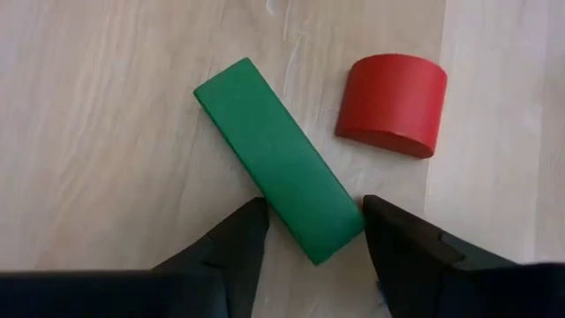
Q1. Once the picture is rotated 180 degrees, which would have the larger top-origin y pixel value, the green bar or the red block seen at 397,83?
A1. the red block

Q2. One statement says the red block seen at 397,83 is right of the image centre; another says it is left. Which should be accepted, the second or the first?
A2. the first

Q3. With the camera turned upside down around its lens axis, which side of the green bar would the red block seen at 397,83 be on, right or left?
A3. left

